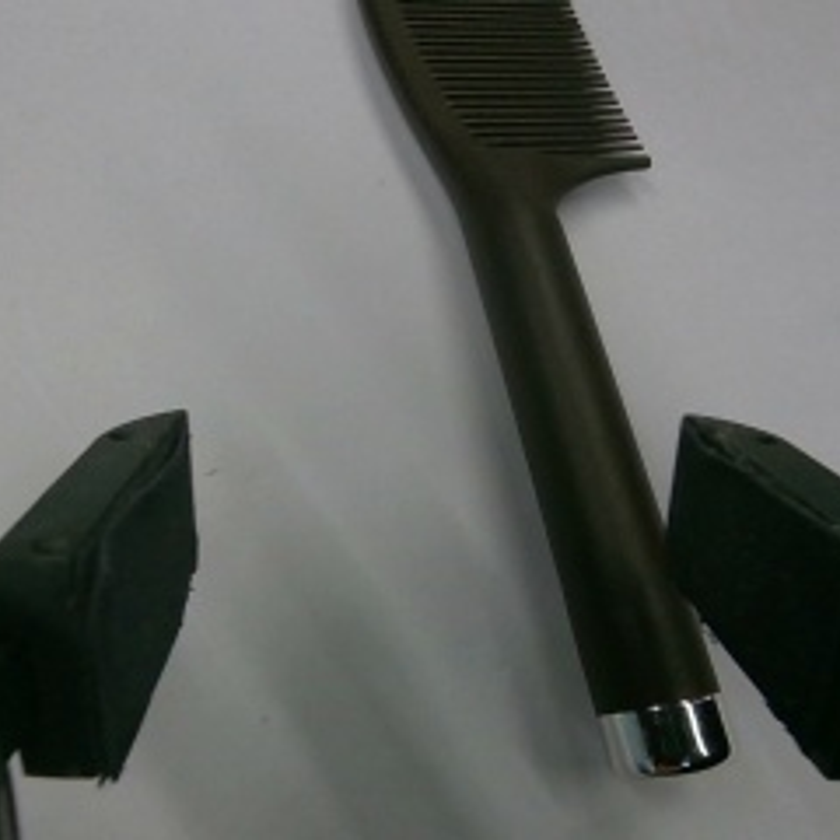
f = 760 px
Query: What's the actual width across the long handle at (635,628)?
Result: The long handle at (635,628) is approximately 1.7 centimeters in width.
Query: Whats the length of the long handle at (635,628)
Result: In the real world, the longest dimension of the long handle at (635,628) is about 10.3 centimeters.
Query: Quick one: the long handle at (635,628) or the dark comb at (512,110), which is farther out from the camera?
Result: From the camera's viewpoint, the farther of the dark comb at (512,110) and the long handle at (635,628) is the dark comb.
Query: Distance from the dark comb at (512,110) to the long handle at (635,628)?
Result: As the crow flies, the long handle at (635,628) to the dark comb at (512,110) is 11.0 centimeters.
